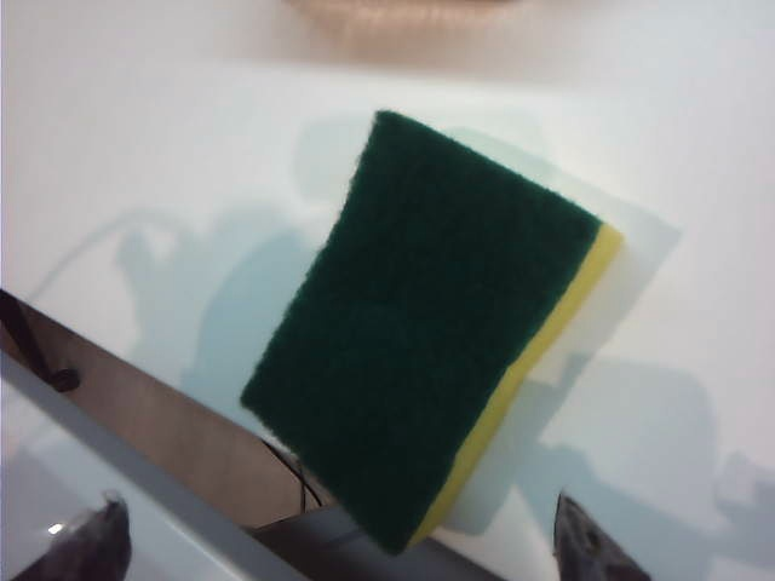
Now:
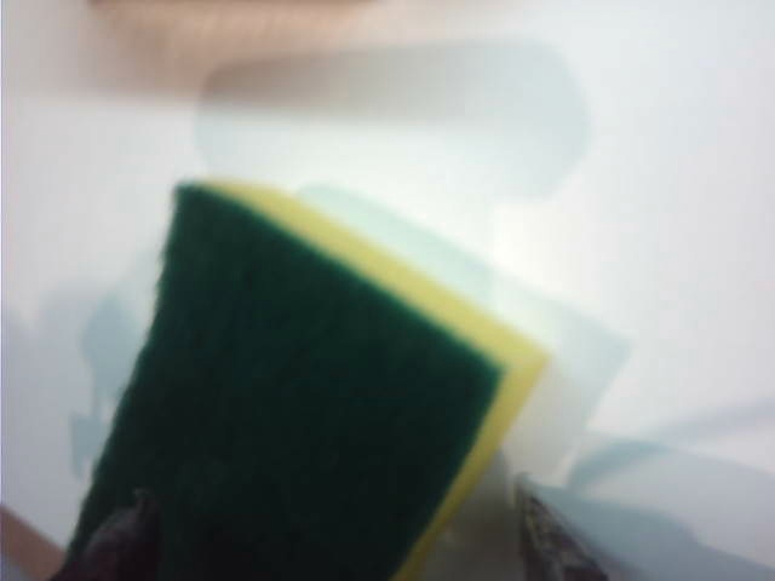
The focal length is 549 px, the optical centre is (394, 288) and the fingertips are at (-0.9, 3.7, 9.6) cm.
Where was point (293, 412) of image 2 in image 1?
[445, 260]
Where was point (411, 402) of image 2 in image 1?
[534, 246]
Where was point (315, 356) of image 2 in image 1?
[466, 222]
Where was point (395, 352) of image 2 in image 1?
[525, 214]
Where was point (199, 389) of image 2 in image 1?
[375, 250]
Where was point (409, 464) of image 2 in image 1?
[528, 287]
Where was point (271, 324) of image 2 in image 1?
[435, 203]
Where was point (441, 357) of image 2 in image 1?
[558, 213]
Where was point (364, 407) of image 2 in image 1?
[499, 252]
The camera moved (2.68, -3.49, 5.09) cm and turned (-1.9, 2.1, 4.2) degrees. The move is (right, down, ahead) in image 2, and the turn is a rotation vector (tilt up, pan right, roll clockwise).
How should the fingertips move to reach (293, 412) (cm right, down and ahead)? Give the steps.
Match in image 1: (445, 260)
Lens distortion: small
With the camera's turn undone = (445, 260) rotated by (1.9, -2.1, -4.2) degrees = (422, 239)
Parallax in y = 239 - 412 = -173 px
Pixels from centre = 239 - 288 = -49 px
Depth = (focal length * move down - pixels from centre * move ahead) / parallax = (549 * (-3.49) - (-49) * 5.09) / (-173) = (-1916.01 - (-249.41)) / (-173) = -1666.6 / (-173) = 9.6 cm
Right of the camera = (x - centre x) * depth / focal length = (293 - 394) * 9.6 / 549 = -1.8 cm
Down from the camera = (y - centre y) * depth / focal length = (412 - 288) * 9.6 / 549 = 2.2 cm
From the fingertips = (right, down, depth) - fingertips = (-1.8, 2.2, 9.6) - (-0.9, 3.7, 9.6) = (-0.9, -1.5, 0.0) cm
Is that point where the fingertips would close? maybe
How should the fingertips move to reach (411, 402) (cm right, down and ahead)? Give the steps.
Match in image 1: (534, 246)
Lens distortion: small
With the camera's turn undone = (534, 246) rotated by (1.9, -2.1, -4.2) degrees = (509, 219)
Parallax in y = 219 - 402 = -183 px
Pixels from centre = 219 - 288 = -69 px
Depth = (focal length * move down - pixels from centre * move ahead) / parallax = (549 * (-3.49) - (-69) * 5.09) / (-183) = (-1916.01 - (-351.21)) / (-183) = -1564.8 / (-183) = 8.6 cm
Right of the camera = (x - centre x) * depth / focal length = (411 - 394) * 8.6 / 549 = 0.3 cm
Down from the camera = (y - centre y) * depth / focal length = (402 - 288) * 8.6 / 549 = 1.8 cm
From the fingertips = (right, down, depth) - fingertips = (0.3, 1.8, 8.6) - (-0.9, 3.7, 9.6) = (1.2, -1.9, -1.0) cm
Is that point where the fingertips would close? no
